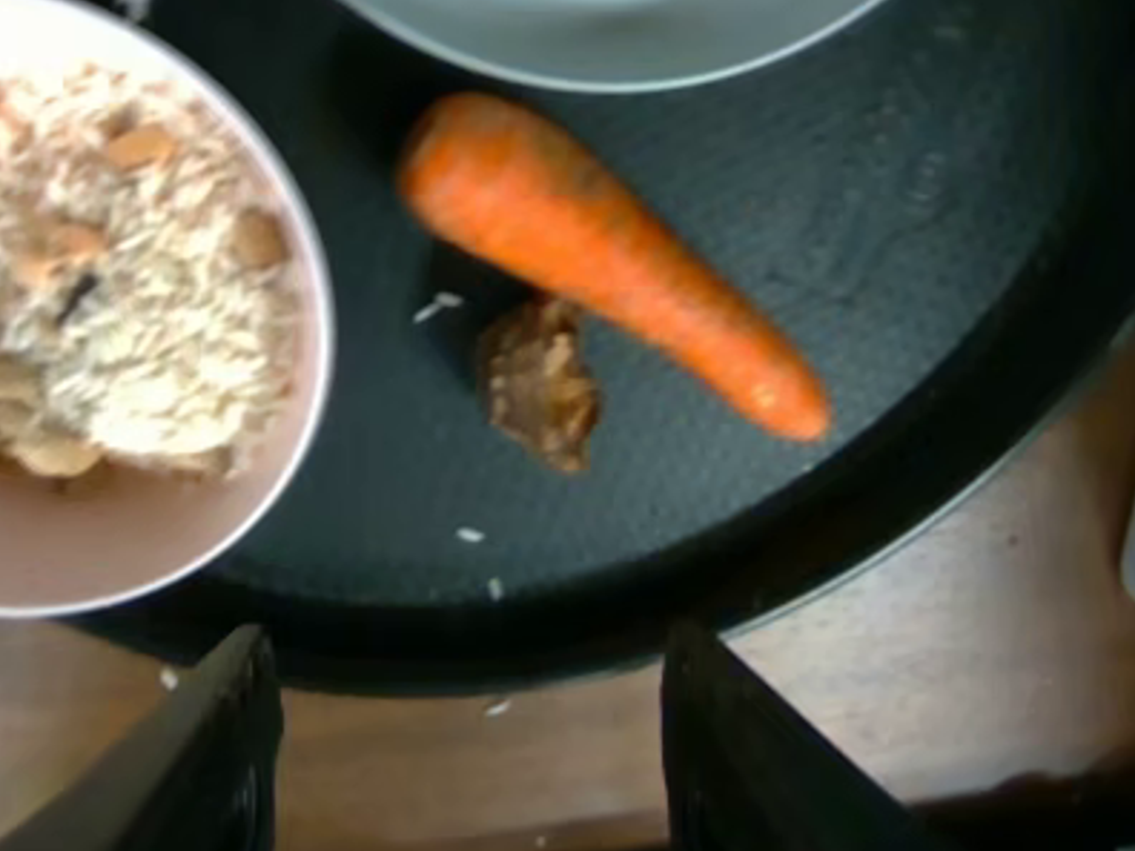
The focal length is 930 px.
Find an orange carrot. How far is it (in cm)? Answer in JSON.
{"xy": [606, 259], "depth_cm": 19.7}
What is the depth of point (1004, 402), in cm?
24.5
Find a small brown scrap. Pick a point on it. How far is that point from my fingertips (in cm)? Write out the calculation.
Where the fingertips would meet: at (468, 675), depth ≈ 9.5 cm
Small brown scrap: at (537, 382), depth ≈ 21.6 cm
Forward = object depth − fingertip depth = 21.6 − 9.5 = 12.1 cm
Right of the fingertips ≈ 1.5 cm
Down from the fingertips ≈ -2.5 cm
Straight-line distance = √(forward² + right² + down²) = √(12.1² + 1.5² + (-2.5)²) = 12.4 cm
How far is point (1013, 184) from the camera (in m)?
0.233
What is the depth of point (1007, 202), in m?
0.235
